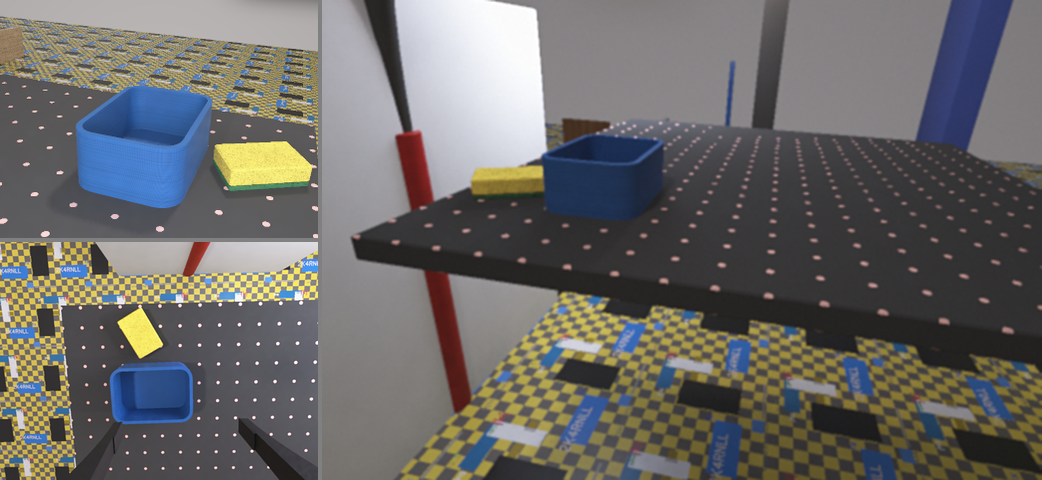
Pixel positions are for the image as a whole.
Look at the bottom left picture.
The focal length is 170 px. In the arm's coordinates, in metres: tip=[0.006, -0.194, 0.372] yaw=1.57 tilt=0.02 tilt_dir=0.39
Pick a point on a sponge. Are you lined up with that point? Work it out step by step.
Sponge: at (140, 333)
Where the gripper would land: (165, 359)
Error right in the image: about -0.057 m
Error up in the image: about 0.067 m
Image right, in the arm's axes = (cos(yaw), sin(yaw)) = (cos(1.57), sin(1.57)) = (0.001, 1.000)
Image up, in the arm's axes = (-sin(yaw), cos(yaw)) = (-1.000, 0.001)
Move = error right * image right + error up * image up = -0.057 * (0.001, 1.000) + 0.067 * (-1.000, 0.001) = (-0.067, -0.057) m
New position = tip + move = (0.006, -0.194) + (-0.067, -0.057) = (-0.061, -0.251) m
Length of the move = sqrt((-0.067)^2 + (-0.057)^2) = 0.088 m
Lined up (within 0.02 m)? 0.088 >= 0.02, so no
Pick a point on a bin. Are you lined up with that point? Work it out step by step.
Bin: at (151, 392)
Where the gripper would land: (165, 359)
Error right in the image: about -0.039 m
Error up in the image: about -0.087 m
Image right, in the arm's axes = (cos(yaw), sin(yaw)) = (cos(1.57), sin(1.57)) = (0.001, 1.000)
Image up, in the arm's axes = (-sin(yaw), cos(yaw)) = (-1.000, 0.001)
Move = error right * image right + error up * image up = -0.039 * (0.001, 1.000) + (-0.087) * (-1.000, 0.001) = (0.087, -0.039) m
New position = tip + move = (0.006, -0.194) + (0.087, -0.039) = (0.093, -0.233) m
Length of the move = sqrt(0.087^2 + (-0.039)^2) = 0.095 m
Lined up (within 0.02 m)? 0.095 >= 0.02, so no
